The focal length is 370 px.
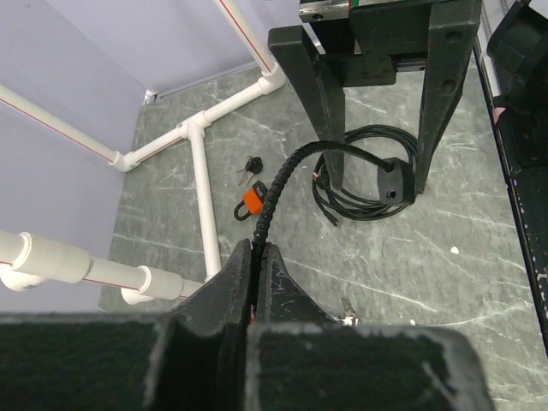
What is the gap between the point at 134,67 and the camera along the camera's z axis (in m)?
0.862

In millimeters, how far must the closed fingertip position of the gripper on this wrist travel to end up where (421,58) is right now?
178

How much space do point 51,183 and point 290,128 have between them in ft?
1.463

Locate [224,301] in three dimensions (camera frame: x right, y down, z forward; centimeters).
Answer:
(-1.2, 2.3, 8.7)

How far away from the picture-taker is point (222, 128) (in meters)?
0.742

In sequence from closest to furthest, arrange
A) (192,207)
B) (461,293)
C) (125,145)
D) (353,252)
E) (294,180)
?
(461,293) → (353,252) → (294,180) → (192,207) → (125,145)

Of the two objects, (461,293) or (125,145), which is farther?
(125,145)

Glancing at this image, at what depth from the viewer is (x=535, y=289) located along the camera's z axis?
42.3cm

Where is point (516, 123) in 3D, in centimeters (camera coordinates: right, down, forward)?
(32.1, -10.8, 48.2)

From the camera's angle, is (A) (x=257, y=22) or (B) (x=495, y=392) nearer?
(B) (x=495, y=392)

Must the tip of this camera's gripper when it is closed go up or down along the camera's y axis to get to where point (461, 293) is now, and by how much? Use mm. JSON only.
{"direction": "down", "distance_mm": 89}

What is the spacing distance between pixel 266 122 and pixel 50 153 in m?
0.401

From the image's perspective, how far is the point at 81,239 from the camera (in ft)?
2.319

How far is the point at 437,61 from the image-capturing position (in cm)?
18.7

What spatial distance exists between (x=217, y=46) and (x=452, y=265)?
638 millimetres

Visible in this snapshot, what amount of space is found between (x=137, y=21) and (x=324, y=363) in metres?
0.860

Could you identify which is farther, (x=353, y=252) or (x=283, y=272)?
(x=353, y=252)

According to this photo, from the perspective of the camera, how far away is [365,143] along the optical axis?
0.586 metres

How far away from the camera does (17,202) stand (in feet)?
2.012

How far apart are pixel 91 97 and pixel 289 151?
452 millimetres

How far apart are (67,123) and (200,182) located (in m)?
0.271

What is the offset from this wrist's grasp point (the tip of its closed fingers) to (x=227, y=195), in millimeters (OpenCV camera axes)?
(-79, -36, 522)

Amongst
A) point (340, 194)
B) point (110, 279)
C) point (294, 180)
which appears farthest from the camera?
point (294, 180)

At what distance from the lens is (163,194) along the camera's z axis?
0.743 meters

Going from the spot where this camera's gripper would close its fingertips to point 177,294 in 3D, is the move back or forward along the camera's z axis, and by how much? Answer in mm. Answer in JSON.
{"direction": "forward", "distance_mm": 331}

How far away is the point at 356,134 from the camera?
591mm

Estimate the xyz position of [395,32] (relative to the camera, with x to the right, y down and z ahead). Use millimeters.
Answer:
(66, -94, 200)
